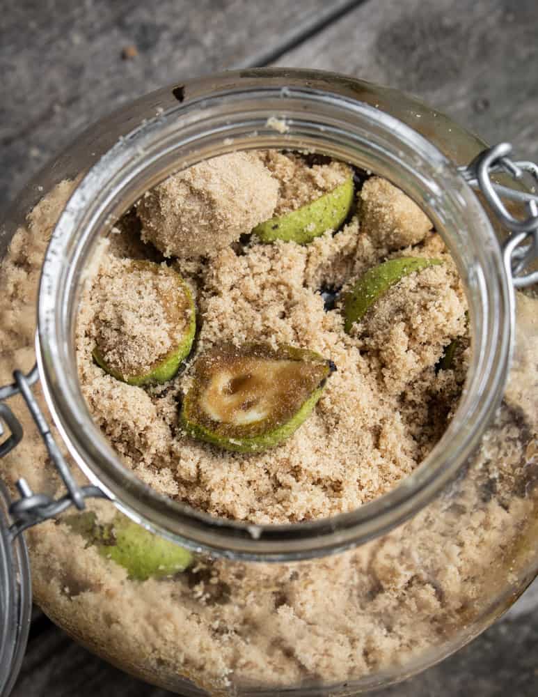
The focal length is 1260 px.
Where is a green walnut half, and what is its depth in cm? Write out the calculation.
Position in the image: (253, 395)
Opposite edges: (181, 417), (335, 367)
Apparent size = sqrt((335 - 181)^2 + (417 - 367)^2) = 162 px
Physical size: about 4.0 cm
Depth = focal length * physical size / apparent size = 1260 * 4.0 / 162 = 31.1 cm
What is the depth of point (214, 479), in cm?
30.8
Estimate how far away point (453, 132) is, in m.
0.348
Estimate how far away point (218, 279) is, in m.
0.327
